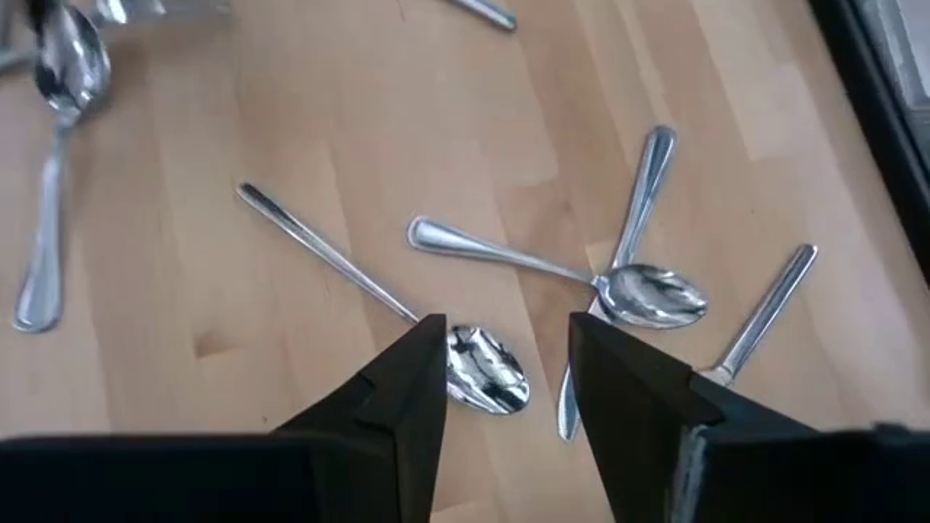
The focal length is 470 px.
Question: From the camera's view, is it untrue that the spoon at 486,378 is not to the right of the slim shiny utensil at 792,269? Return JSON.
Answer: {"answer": "no"}

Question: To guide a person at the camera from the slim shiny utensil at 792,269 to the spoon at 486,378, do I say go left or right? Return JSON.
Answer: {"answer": "left"}

